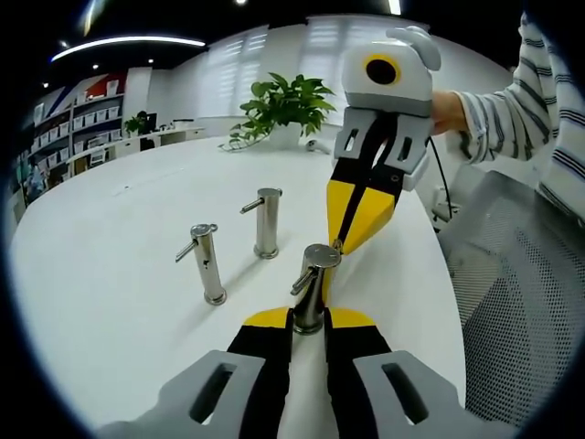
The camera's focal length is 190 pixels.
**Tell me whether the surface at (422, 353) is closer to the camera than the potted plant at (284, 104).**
yes

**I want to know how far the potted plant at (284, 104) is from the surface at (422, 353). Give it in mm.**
about 824 mm

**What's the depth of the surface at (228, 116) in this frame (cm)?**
about 275.4 cm

